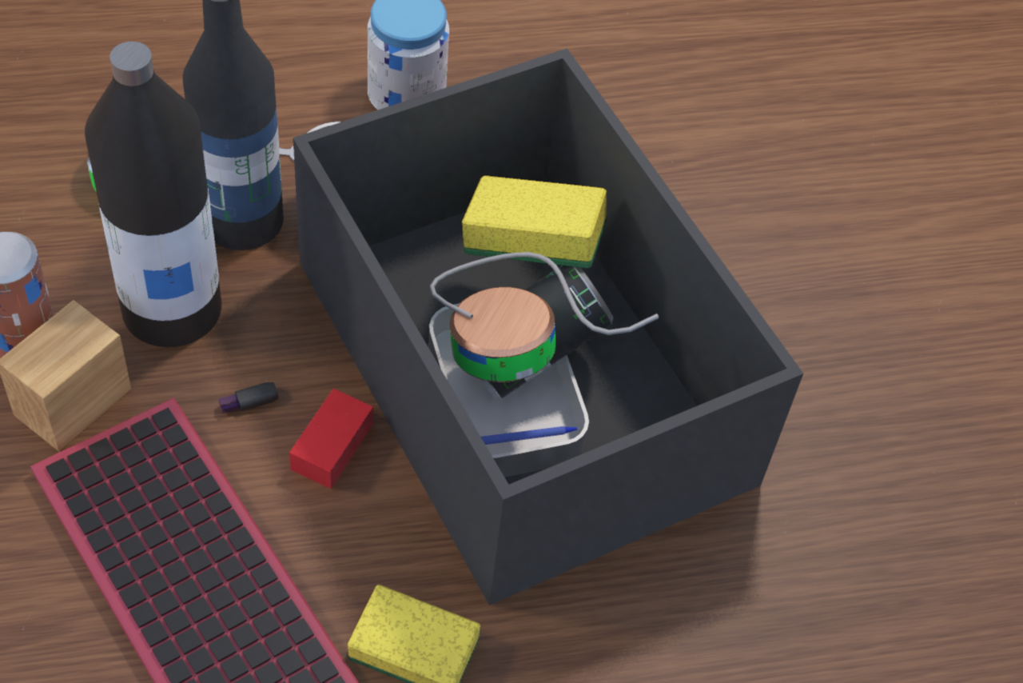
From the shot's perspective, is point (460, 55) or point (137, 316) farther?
point (460, 55)

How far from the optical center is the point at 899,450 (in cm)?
143.6

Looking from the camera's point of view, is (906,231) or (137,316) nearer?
(137,316)

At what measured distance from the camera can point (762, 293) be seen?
1525 millimetres

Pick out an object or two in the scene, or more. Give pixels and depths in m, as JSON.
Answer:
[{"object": "jar", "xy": [406, 50], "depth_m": 1.540}]

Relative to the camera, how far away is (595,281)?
1516mm

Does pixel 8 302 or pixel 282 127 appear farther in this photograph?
pixel 282 127

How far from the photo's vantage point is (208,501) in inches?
52.75

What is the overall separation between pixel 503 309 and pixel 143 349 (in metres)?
0.333

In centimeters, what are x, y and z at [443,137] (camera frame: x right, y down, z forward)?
(-6.0, -17.9, 145.0)

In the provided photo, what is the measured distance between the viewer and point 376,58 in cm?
156.2

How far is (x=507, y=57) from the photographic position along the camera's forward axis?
1.677 metres

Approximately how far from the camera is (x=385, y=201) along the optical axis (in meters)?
1.481

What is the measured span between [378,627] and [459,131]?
17.58 inches

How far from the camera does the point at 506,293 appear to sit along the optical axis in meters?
1.353

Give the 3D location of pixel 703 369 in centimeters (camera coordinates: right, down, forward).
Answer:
(16.3, 2.3, 140.5)

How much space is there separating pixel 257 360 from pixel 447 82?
37.9cm

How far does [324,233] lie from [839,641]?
0.538 meters
